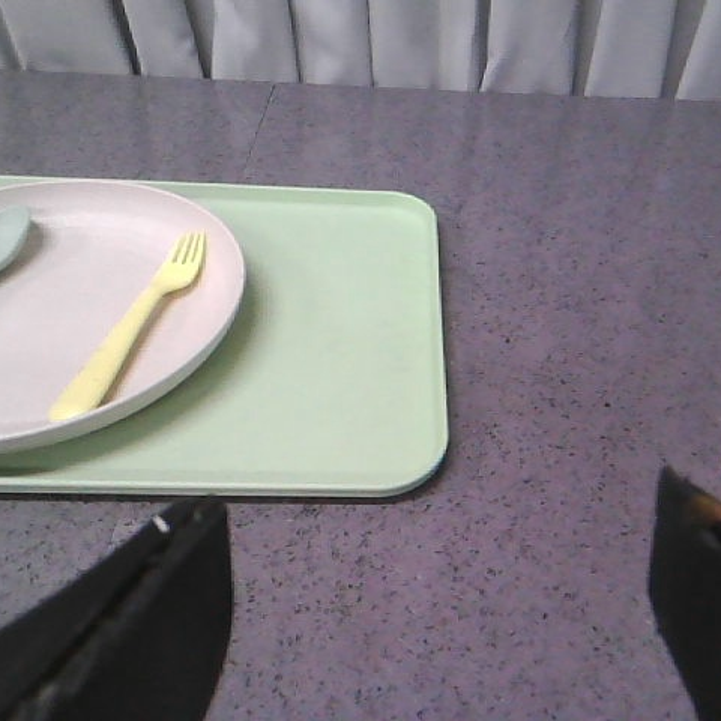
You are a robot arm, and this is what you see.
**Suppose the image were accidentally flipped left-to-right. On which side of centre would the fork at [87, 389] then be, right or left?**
Right.

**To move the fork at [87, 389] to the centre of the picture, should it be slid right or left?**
Right.

